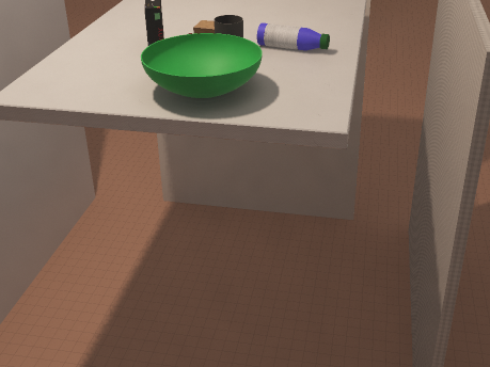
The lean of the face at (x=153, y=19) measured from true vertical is 0 degrees.
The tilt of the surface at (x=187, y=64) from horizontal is 36 degrees.
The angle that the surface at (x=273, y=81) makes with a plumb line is 90 degrees.
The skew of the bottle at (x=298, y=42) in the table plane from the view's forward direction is 68 degrees.
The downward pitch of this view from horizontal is 33 degrees.
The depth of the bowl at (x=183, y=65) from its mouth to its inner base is 2.4 inches.
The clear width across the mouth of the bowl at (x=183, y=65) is 7.9 inches.
